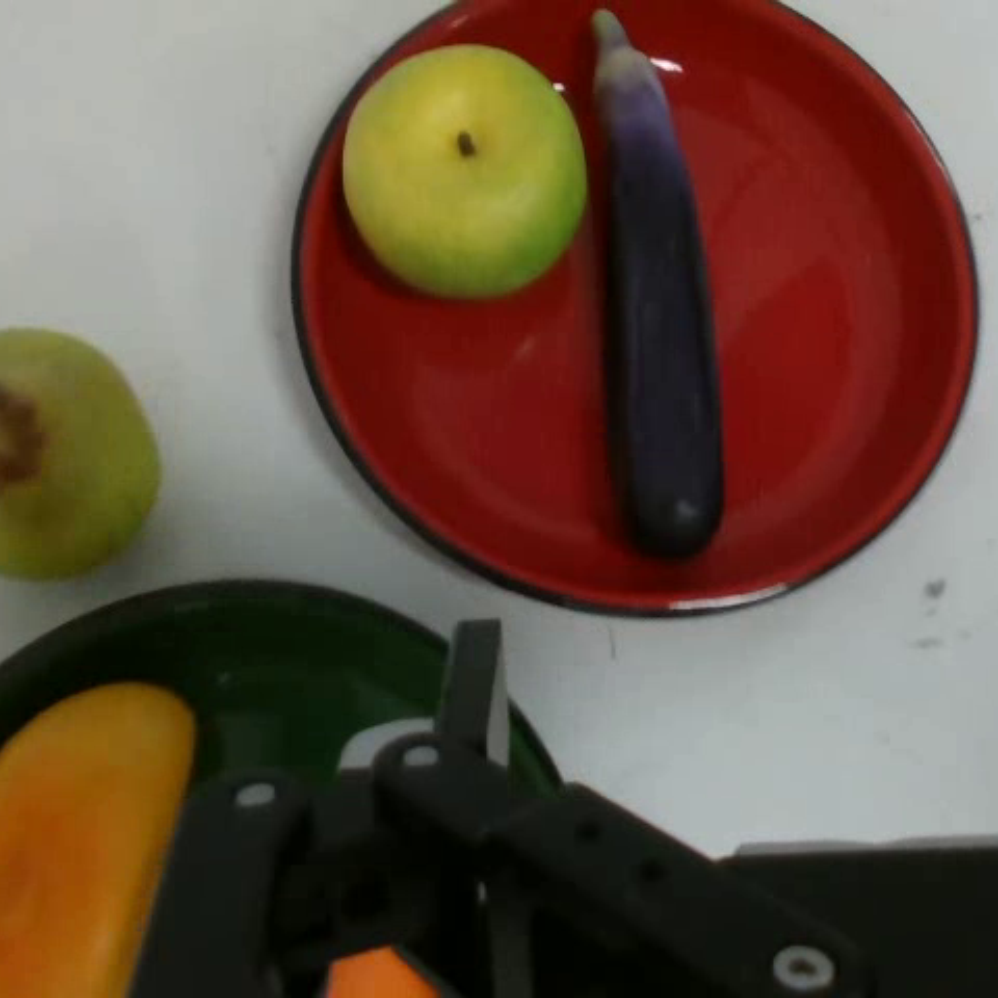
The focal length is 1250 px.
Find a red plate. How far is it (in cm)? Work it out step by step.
Pixel: (464, 406)
Opposite edges: (294, 306), (976, 306)
Apparent size = 976 - 294 = 682 px
Physical size ≈ 24.1 cm
Distance from the camera = focal length · physical size / apparent size = 1250 · 24.1 / 682 = 44.2 cm
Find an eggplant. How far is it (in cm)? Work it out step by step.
Pixel: (664, 389)
Opposite edges: (608, 285), (708, 280)
Apparent size = √((708 - 608)² + (285 - 280)²) = 100 px
Physical size ≈ 3.5 cm
Distance from the camera = focal length · physical size / apparent size = 1250 · 3.5 / 100 = 43.8 cm
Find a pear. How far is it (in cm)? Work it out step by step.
Pixel: (36, 468)
Opposite edges: (19, 574), (45, 330)
Apparent size = √((45 - 19)² + (574 - 330)²) = 245 px
Physical size ≈ 7.6 cm
Distance from the camera = focal length · physical size / apparent size = 1250 · 7.6 / 245 = 38.8 cm
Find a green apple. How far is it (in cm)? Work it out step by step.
Pixel: (464, 171)
Opposite edges: (465, 46), (465, 298)
Apparent size = 298 - 46 = 252 px
Physical size ≈ 8.3 cm
Distance from the camera = focal length · physical size / apparent size = 1250 · 8.3 / 252 = 41.2 cm
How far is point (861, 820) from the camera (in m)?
0.447
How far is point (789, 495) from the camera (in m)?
0.454
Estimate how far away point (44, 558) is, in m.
0.382
